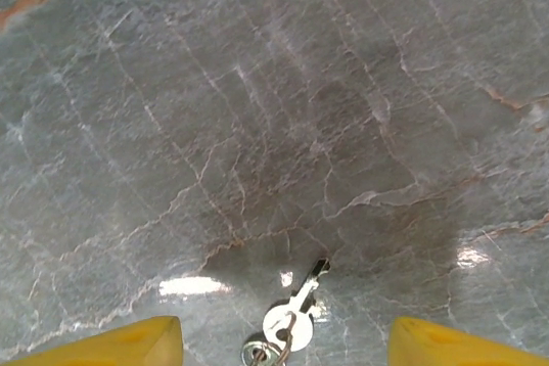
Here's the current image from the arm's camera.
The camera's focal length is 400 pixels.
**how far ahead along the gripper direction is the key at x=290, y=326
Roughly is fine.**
16 millimeters

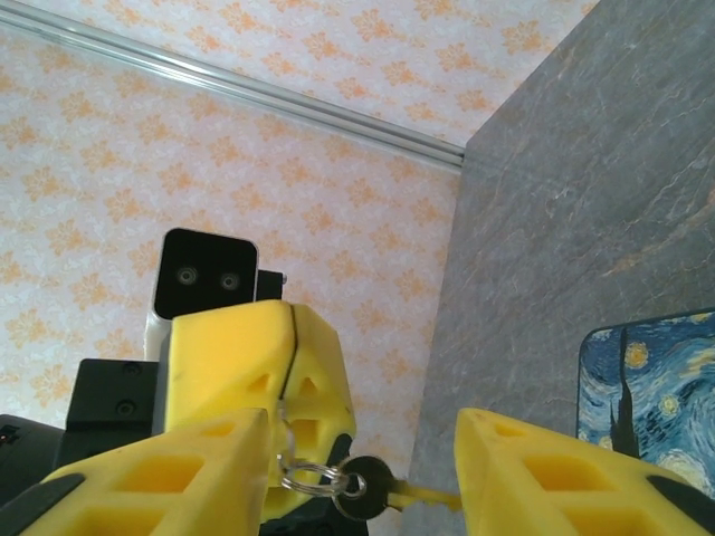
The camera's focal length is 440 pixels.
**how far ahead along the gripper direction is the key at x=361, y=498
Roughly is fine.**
32 millimeters

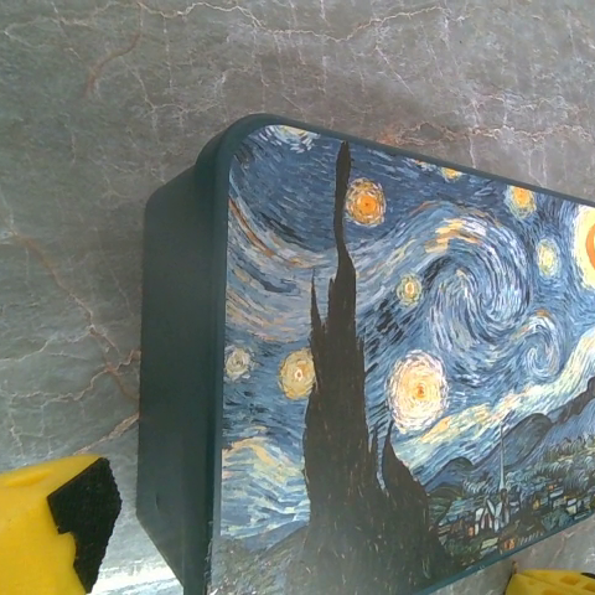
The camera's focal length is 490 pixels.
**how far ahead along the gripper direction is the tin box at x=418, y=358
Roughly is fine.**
49 millimeters

